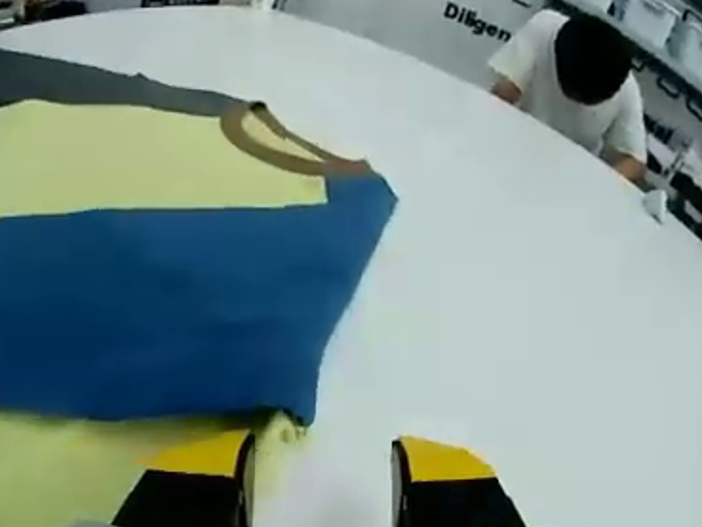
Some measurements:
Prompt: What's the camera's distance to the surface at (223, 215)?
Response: Roughly 22.3 cm from the viewpoint.

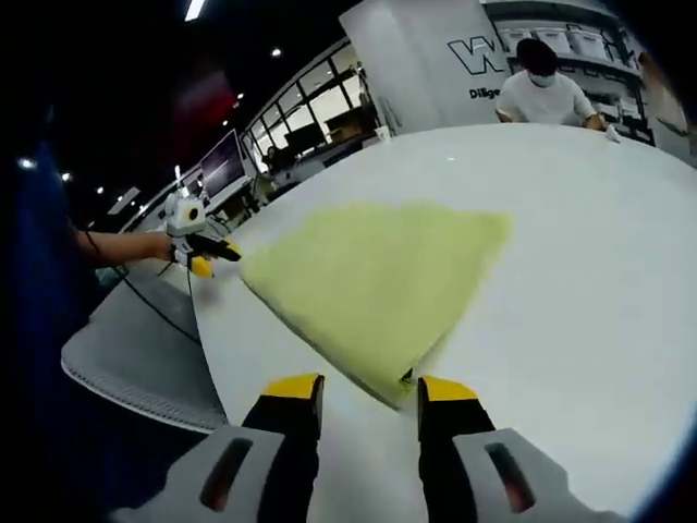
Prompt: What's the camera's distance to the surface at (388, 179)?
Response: Roughly 48.0 cm from the viewpoint.

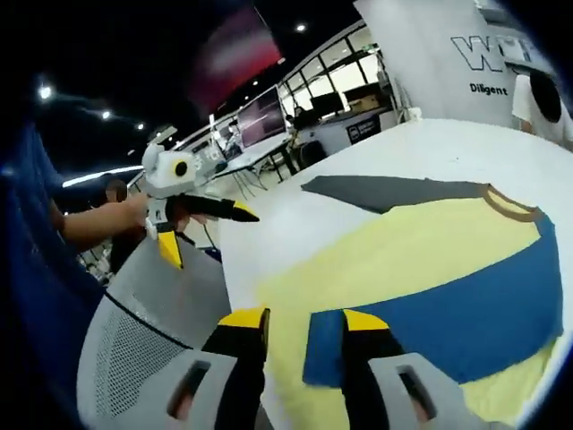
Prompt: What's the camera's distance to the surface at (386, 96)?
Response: Roughly 202.7 cm from the viewpoint.

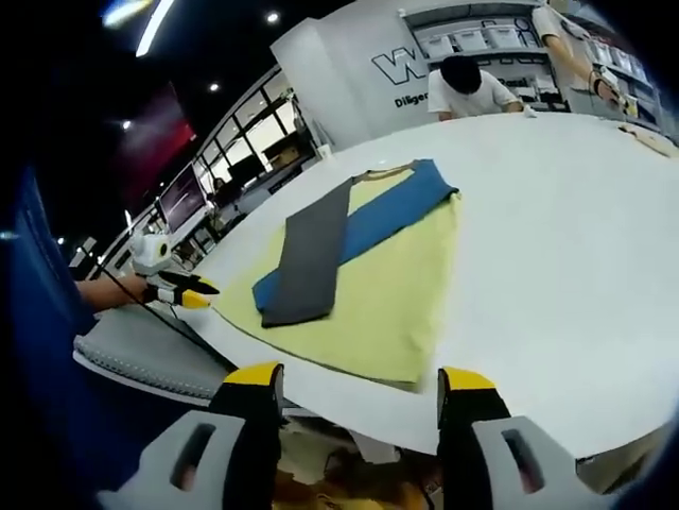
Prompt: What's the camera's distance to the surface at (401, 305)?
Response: Roughly 18.3 cm from the viewpoint.

